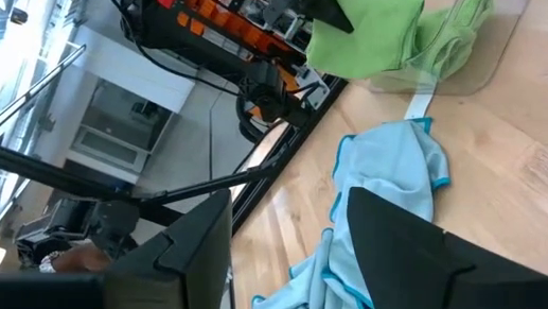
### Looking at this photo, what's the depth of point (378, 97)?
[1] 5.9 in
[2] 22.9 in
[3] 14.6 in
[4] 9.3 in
[2] 22.9 in

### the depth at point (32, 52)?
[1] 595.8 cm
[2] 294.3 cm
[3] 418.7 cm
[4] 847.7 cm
[3] 418.7 cm

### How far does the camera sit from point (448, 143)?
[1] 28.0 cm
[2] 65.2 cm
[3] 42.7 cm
[3] 42.7 cm

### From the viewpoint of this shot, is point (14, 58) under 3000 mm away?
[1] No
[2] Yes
[1] No

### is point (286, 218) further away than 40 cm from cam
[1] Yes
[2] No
[1] Yes

